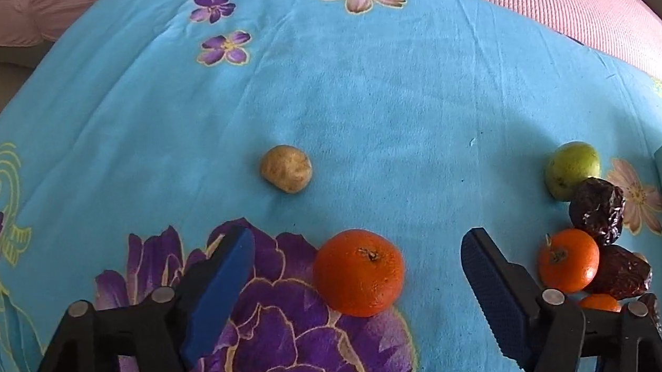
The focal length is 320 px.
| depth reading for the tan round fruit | 154 millimeters |
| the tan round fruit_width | 26 millimeters |
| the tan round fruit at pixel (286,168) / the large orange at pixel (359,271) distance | 62 millimeters |
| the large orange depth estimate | 119 millimeters |
